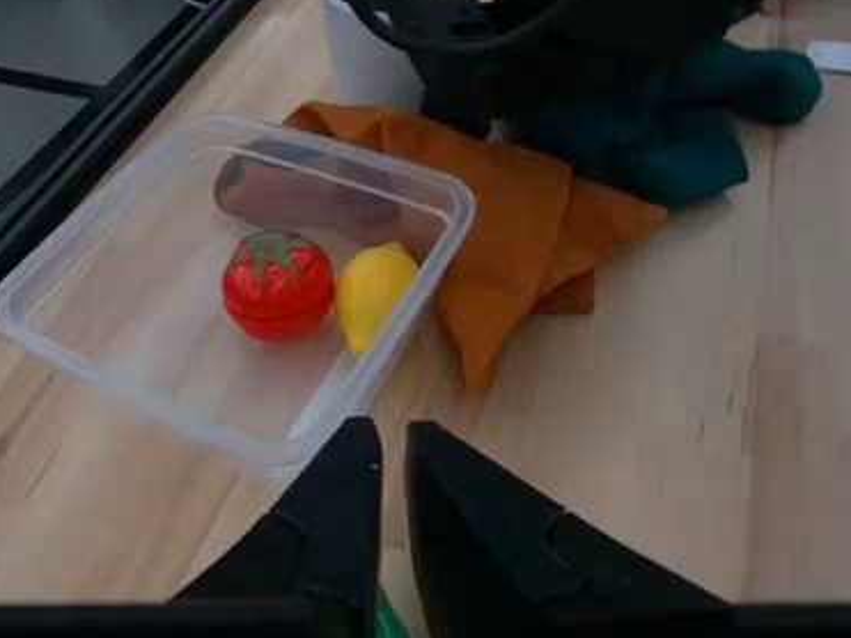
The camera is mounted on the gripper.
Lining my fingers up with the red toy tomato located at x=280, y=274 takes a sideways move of 3.1 centimetres to the left.
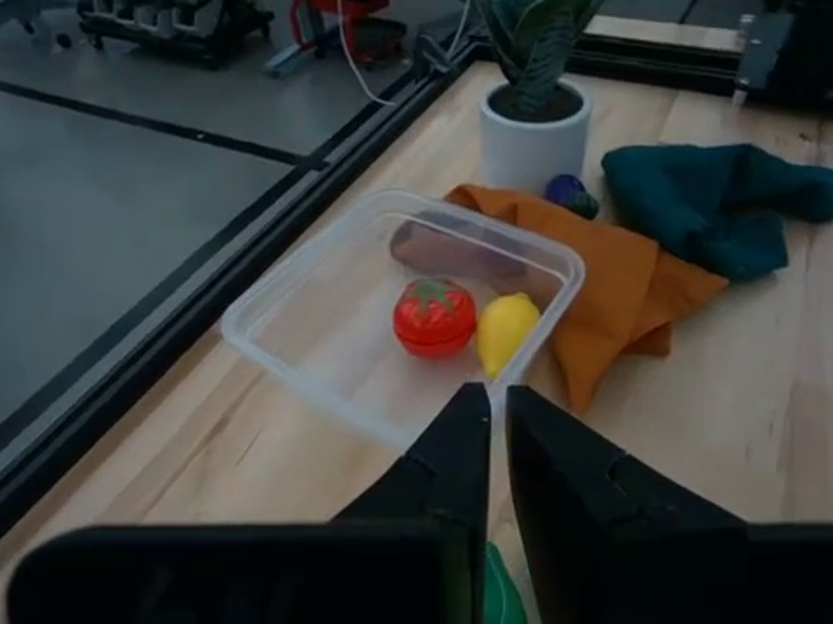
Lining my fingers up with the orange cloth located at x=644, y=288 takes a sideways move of 11.4 centimetres to the right.
